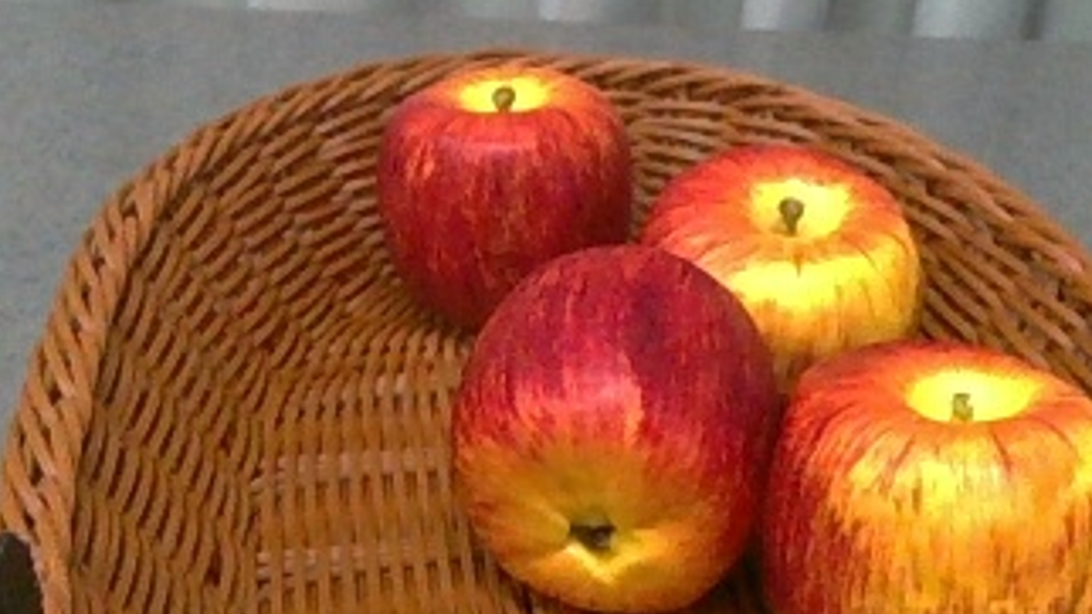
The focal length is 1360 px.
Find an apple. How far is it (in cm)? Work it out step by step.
Location: (615, 425)
Edge pixels: (572, 604), (655, 247)
Size in the image = sqrt((655 - 572)^2 + (604 - 247)^2) = 367 px
Physical size ≈ 7.6 cm
Distance = focal length * physical size / size in the image = 1360 * 7.6 / 367 = 28.2 cm
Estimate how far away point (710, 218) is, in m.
0.319
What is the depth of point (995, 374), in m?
0.253
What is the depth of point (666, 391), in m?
0.258
